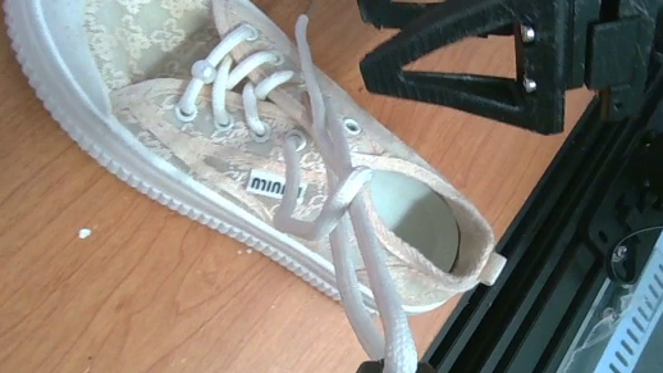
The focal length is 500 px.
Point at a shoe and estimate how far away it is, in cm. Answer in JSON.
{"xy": [174, 82], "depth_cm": 20.6}
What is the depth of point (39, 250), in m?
0.221
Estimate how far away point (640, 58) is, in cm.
17.1
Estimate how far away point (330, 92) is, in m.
0.226
